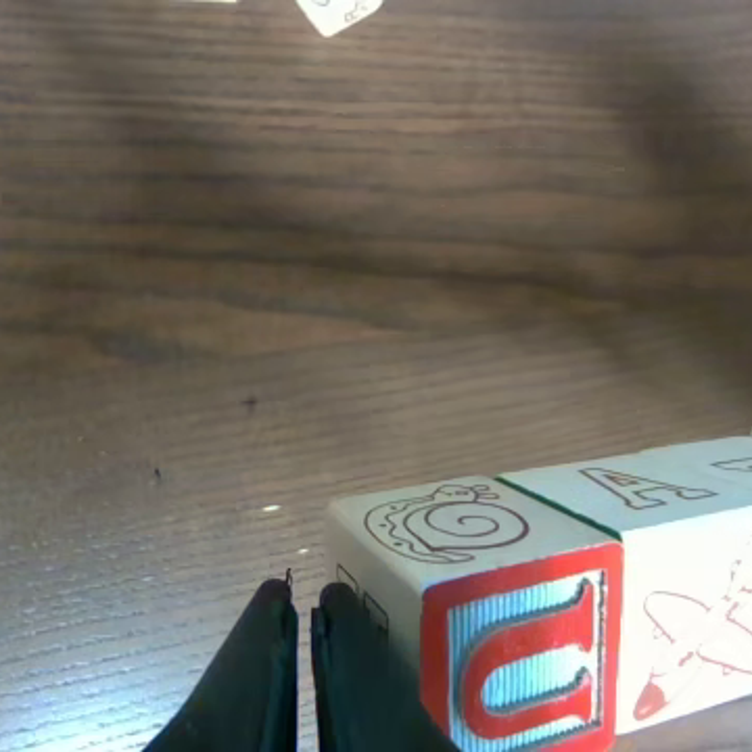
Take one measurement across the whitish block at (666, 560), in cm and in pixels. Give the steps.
Physical size ≈ 3.7 cm
Endpoints: (634, 456), (712, 705)
Size in the image = sqrt((712 - 634)^2 + (705 - 456)^2) = 261 px
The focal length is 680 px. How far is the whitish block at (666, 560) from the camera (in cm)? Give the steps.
Distance from the camera = focal length * physical size / size in the image = 680 * 3.7 / 261 = 9.6 cm
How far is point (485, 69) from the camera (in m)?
0.28
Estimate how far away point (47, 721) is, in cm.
19.4
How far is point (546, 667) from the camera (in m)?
0.08
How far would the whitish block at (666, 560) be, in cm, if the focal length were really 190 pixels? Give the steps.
Distance from the camera = focal length * physical size / size in the image = 190 * 3.7 / 261 = 2.7 cm
